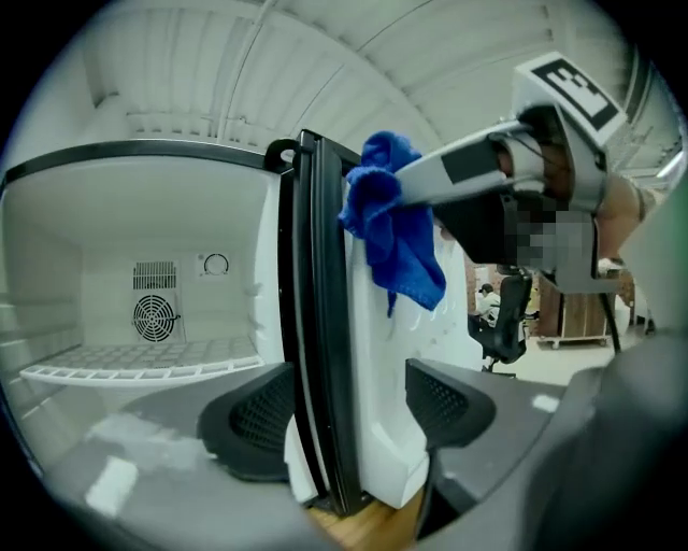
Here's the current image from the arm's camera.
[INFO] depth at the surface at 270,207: 140 mm
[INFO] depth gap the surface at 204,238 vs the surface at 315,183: 122 mm
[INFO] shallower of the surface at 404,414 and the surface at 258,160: the surface at 258,160
